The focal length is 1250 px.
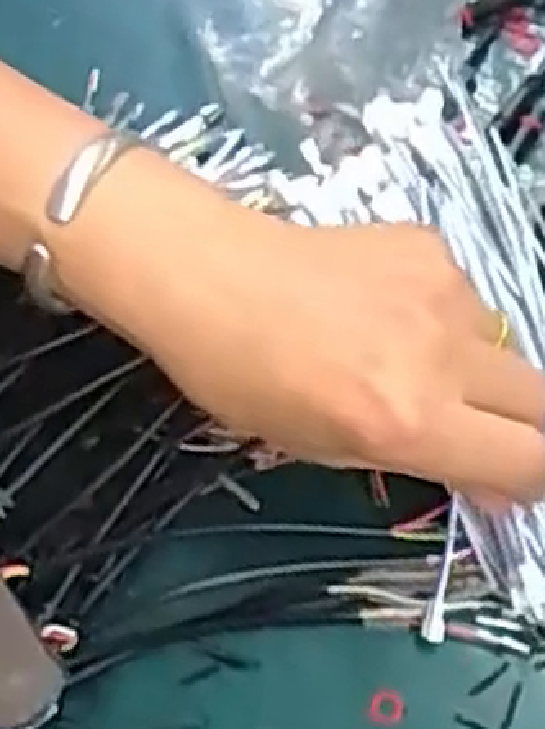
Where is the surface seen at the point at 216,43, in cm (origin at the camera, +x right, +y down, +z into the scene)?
(-2.3, -13.4, 51.7)

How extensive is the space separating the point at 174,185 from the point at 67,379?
0.101m

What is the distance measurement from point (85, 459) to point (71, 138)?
125 millimetres

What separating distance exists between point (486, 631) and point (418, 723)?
38 mm

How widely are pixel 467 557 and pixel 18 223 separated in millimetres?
184

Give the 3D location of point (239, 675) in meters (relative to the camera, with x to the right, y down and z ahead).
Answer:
(-0.011, 0.106, 0.434)

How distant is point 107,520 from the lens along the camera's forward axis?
0.446 metres

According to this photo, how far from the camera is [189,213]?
1.219 feet

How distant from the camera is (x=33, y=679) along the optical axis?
1.288ft

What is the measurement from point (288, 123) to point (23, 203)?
157 mm

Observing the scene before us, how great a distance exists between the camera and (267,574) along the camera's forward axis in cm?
43.6

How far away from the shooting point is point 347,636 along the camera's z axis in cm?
43.3

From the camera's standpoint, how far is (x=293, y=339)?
34.5 centimetres

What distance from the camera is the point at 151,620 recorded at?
439 mm

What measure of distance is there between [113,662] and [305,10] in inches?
10.62

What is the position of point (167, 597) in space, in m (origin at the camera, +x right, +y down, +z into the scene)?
(-0.036, 0.080, 0.439)

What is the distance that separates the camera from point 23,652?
394 mm

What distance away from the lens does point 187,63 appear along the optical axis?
516mm
